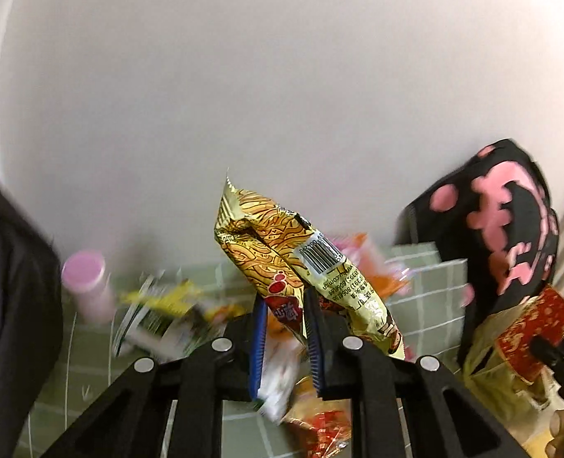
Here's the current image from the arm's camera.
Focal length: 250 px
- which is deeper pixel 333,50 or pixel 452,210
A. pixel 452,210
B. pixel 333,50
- A.
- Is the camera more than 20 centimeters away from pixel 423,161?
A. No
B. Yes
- B.
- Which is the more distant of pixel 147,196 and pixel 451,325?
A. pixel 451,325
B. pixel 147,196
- A.
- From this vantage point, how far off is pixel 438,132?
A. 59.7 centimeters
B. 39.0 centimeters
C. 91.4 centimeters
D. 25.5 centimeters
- D.
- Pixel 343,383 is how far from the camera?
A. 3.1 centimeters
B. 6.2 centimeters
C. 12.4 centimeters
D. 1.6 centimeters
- B.
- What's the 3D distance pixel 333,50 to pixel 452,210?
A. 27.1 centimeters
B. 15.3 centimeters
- A.
